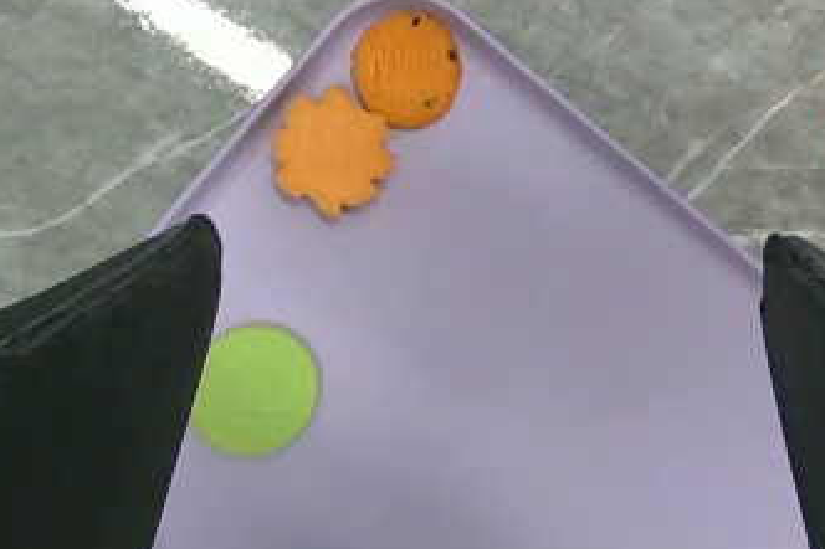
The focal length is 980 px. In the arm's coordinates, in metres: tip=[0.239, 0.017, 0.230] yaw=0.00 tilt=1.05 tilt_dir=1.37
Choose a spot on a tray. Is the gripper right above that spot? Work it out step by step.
Tray: pixel (542, 453)
Where the gripper would land: (326, 257)
Offset right in the image ≈ 0.084 m
Offset up in the image ≈ -0.073 m
Image right, in the arm's axes = (cos(yaw), sin(yaw)) = (cos(0.00), sin(0.00)) = (1.000, 0.000)
Image up, in the arm's axes = (-sin(yaw), cos(yaw)) = (0.000, 1.000)
Move = offset right · image right + offset up · image up = 0.084 · (1.000, 0.000) + (-0.073) · (0.000, 1.000) = (0.084, -0.073) m
Goal = tip + move = (0.239, 0.017) + (0.084, -0.073) = (0.323, -0.056) m
Distance to move = √(0.084² + (-0.073)²) = 0.111 m
Lined up (within 0.02 m)? 0.111 ≥ 0.02, so no
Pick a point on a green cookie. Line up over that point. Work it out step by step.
Green cookie: pixel (257, 403)
Where the gripper would land: (326, 257)
Offset right in the image ≈ -0.022 m
Offset up in the image ≈ -0.051 m
Image right, in the arm's axes = (cos(yaw), sin(yaw)) = (cos(0.00), sin(0.00)) = (1.000, 0.000)
Image up, in the arm's axes = (-sin(yaw), cos(yaw)) = (0.000, 1.000)
Move = offset right · image right + offset up · image up = -0.022 · (1.000, 0.000) + (-0.051) · (0.000, 1.000) = (-0.022, -0.051) m
Goal = tip + move = (0.239, 0.017) + (-0.022, -0.051) = (0.217, -0.034) m
Distance to move = √((-0.022)² + (-0.051)²) = 0.056 m
Lined up to begin with (within 0.02 m)? 0.056 ≥ 0.02, so no
